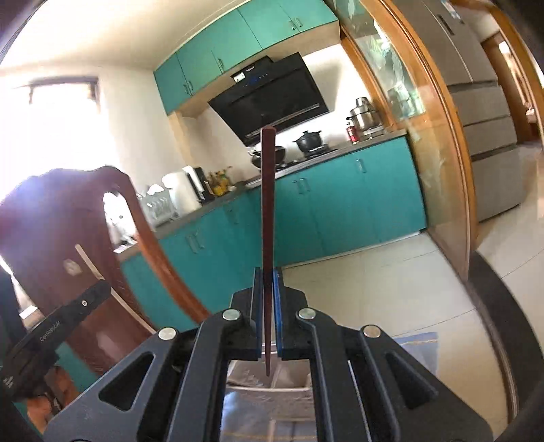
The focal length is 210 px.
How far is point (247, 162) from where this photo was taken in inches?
79.13

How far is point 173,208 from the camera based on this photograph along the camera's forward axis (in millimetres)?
1007

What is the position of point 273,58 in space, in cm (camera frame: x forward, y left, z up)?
(144.6, -4.5, 143.7)

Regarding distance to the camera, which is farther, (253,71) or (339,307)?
(253,71)

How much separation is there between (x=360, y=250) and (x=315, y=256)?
0.372m

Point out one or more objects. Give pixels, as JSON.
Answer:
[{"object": "dark reddish-brown wooden chopstick", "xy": [266, 204]}]

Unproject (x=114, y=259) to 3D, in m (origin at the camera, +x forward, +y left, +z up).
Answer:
(0.310, 0.291, -0.073)

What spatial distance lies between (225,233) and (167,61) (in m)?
1.884

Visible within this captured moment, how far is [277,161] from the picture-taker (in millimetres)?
1672

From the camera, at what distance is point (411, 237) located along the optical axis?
1360 mm

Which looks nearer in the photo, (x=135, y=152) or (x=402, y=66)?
(x=402, y=66)

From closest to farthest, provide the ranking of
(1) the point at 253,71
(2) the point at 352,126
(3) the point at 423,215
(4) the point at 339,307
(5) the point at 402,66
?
1. (5) the point at 402,66
2. (4) the point at 339,307
3. (3) the point at 423,215
4. (1) the point at 253,71
5. (2) the point at 352,126

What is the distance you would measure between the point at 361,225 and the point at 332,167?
478 millimetres

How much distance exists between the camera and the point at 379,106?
144.5 cm

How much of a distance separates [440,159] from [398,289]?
2.461 ft

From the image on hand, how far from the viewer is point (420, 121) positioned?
2.734 feet

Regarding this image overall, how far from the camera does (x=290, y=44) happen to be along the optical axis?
1.264 m

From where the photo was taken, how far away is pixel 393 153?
1197mm
